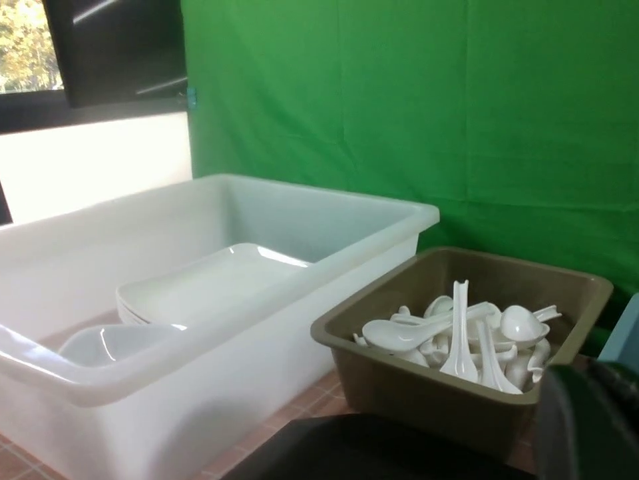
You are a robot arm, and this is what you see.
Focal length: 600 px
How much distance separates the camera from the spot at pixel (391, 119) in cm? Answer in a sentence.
Along the camera's viewing axis, the spot at pixel (391, 119) is 78.0 cm out.
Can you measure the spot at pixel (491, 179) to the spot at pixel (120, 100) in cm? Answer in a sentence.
Going straight from the spot at pixel (491, 179) to the spot at pixel (120, 100) covers 64.9 cm.
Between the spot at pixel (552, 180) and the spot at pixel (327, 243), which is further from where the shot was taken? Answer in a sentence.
Comparing the spot at pixel (327, 243) with the spot at pixel (552, 180), the object at greater depth is the spot at pixel (327, 243).
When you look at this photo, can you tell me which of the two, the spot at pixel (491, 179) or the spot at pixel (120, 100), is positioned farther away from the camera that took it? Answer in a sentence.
Of the spot at pixel (491, 179) and the spot at pixel (120, 100), the one with the larger depth is the spot at pixel (120, 100).
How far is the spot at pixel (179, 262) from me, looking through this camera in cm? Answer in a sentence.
Along the camera's viewing axis, the spot at pixel (179, 262) is 91.3 cm out.
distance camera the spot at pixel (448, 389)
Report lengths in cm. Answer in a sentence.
The spot at pixel (448, 389) has a depth from the camera of 48.6 cm.
